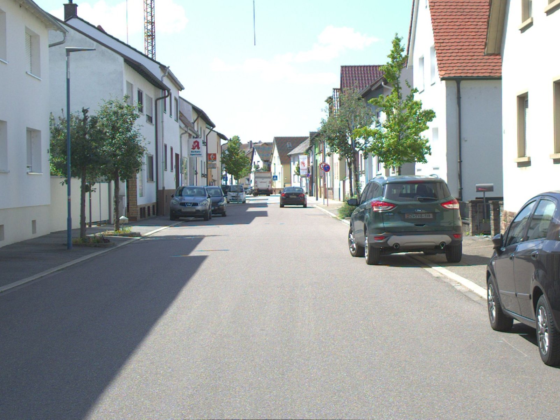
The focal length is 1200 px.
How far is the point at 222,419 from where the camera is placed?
26.0 feet

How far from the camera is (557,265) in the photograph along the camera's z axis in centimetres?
985

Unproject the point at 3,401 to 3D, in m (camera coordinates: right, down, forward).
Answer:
(-2.00, 1.38, 8.64)

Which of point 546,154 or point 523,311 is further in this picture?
point 546,154

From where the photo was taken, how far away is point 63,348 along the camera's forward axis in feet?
38.0

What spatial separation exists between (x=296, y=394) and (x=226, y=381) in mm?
793

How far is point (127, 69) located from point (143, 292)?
104 ft

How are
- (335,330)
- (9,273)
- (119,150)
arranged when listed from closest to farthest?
(335,330), (9,273), (119,150)

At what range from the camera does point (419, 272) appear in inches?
819

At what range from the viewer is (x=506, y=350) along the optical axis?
448 inches

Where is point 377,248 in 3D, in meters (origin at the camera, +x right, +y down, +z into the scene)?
(1.88, 0.74, 23.12)

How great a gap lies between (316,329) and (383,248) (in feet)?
33.3

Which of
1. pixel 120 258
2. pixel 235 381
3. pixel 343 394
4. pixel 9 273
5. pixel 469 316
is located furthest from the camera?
pixel 120 258

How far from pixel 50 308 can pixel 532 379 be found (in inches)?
301

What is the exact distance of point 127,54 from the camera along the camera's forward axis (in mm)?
48092

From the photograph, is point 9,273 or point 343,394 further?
point 9,273

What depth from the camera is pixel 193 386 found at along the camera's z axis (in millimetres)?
9085

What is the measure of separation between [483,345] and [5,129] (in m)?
19.5

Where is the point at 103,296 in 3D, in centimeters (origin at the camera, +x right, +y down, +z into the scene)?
(-250, 122, 1692)

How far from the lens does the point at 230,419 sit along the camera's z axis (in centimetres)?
786

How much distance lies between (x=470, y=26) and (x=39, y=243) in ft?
52.7

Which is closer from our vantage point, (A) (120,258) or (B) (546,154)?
(B) (546,154)

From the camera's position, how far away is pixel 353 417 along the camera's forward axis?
7953mm
